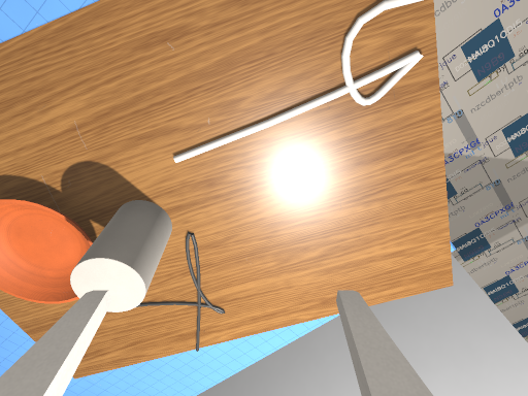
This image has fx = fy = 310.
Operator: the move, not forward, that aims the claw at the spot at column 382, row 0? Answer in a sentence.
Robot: You'd go 0.095 m to the right and 0.085 m up.
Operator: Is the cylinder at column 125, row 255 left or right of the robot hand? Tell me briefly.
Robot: Easy: left.
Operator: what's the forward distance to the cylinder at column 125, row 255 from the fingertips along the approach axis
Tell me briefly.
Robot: About 0.114 m.
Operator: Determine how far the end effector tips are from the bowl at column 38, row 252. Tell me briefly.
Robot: 0.306 m from the fingertips.
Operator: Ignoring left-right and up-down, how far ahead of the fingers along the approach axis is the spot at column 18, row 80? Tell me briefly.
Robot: 0.188 m in the pointing direction.
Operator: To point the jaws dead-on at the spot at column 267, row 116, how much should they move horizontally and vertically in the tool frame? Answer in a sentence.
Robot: The offset is 0.016 m to the right and 0.006 m up.
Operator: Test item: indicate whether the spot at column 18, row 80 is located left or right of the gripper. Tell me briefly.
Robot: Left, no doubt.
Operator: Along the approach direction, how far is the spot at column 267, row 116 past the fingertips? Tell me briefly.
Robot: Something like 0.190 m.
